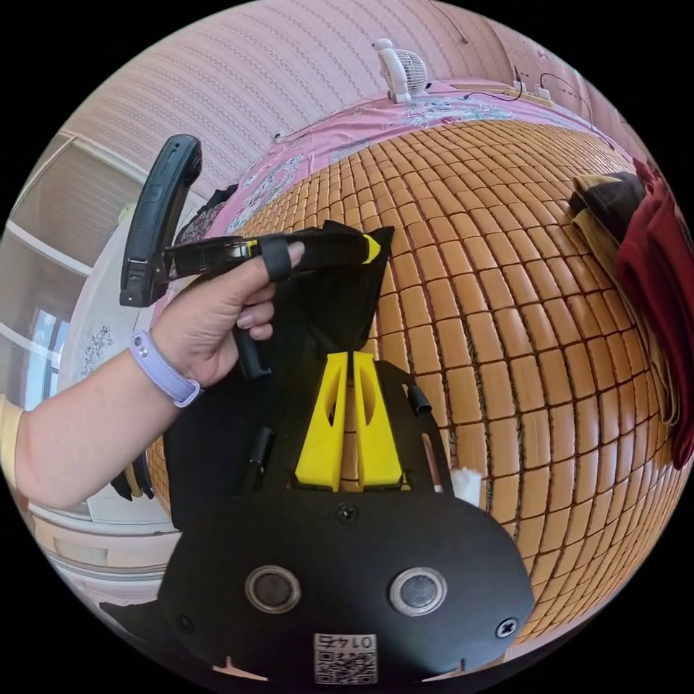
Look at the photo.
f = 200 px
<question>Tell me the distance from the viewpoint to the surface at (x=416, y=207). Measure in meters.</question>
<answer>roughly 0.229 m</answer>
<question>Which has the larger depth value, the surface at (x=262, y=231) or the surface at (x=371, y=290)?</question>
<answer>the surface at (x=262, y=231)</answer>
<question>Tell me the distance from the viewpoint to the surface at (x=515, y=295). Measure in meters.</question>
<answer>roughly 0.149 m</answer>
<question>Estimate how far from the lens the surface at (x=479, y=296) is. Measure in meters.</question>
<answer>roughly 0.166 m</answer>
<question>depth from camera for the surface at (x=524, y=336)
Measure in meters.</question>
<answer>roughly 0.138 m</answer>
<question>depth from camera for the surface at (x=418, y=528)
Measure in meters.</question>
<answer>roughly 0.039 m</answer>
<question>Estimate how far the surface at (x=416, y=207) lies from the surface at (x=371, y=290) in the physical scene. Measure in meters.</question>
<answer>roughly 0.147 m</answer>
